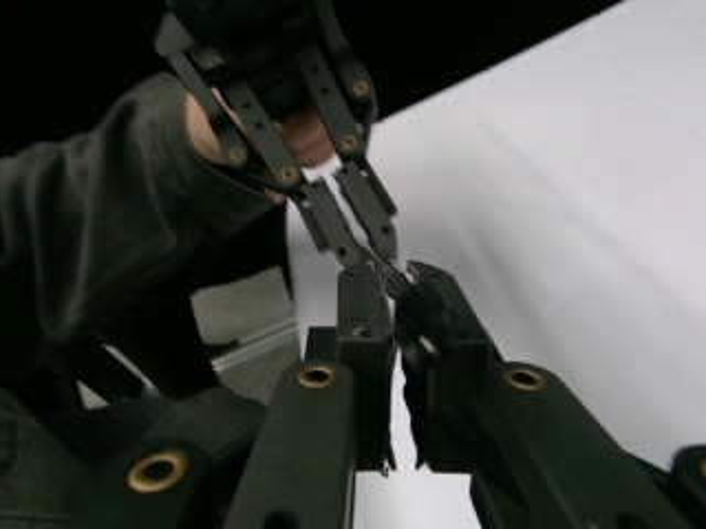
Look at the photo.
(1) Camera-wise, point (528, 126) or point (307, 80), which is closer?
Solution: Point (307, 80).
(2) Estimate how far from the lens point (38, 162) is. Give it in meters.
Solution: ~0.314 m.
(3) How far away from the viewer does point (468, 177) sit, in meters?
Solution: ~0.386 m.
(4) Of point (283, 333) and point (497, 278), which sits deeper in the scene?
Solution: Point (283, 333).
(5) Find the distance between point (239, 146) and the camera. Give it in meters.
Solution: ~0.194 m.
